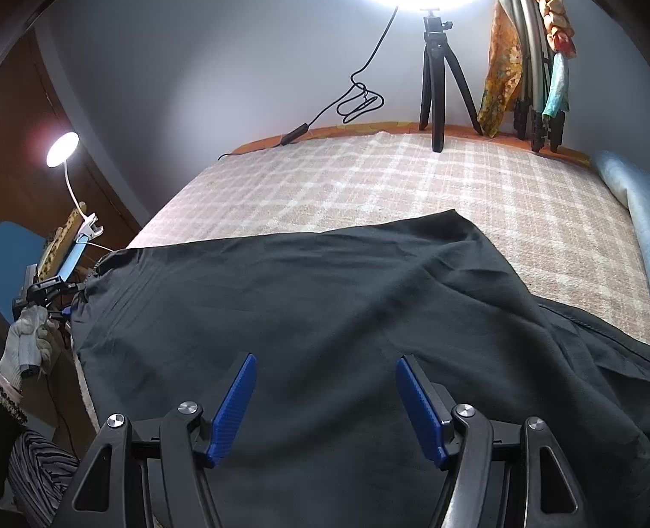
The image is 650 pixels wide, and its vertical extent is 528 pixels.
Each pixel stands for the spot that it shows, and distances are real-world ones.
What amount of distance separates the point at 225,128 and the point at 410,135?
1.693 ft

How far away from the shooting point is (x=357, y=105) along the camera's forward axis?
0.436 m

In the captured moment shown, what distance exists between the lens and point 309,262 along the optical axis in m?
0.206

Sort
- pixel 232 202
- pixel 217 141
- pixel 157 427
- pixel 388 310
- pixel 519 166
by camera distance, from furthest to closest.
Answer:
pixel 217 141, pixel 232 202, pixel 519 166, pixel 388 310, pixel 157 427

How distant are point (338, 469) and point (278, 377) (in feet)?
0.216

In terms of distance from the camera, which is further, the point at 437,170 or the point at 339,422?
the point at 437,170

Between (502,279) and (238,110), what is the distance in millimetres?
670

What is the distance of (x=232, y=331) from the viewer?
0.598 feet

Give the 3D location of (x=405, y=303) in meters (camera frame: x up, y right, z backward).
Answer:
(-0.024, 0.050, -0.156)

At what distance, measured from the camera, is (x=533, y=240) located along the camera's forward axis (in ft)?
0.599

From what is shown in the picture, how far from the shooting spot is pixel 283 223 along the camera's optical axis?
0.947 feet

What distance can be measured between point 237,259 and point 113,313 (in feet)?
0.706

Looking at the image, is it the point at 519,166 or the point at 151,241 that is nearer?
the point at 519,166

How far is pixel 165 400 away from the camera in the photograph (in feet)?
0.516

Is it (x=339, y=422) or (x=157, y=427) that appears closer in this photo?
(x=157, y=427)

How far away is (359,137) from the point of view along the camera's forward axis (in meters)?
0.399

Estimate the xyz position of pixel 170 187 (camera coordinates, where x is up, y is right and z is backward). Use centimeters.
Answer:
(36.3, -70.4, -103.8)

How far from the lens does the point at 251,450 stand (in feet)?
0.398

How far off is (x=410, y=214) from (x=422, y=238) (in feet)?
0.192

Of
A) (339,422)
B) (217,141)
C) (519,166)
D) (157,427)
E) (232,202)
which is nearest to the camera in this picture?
(157,427)

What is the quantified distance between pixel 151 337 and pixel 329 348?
7.06 inches

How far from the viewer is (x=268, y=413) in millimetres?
134

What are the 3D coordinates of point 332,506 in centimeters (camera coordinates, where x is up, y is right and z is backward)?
(-12.1, 0.4, -9.2)
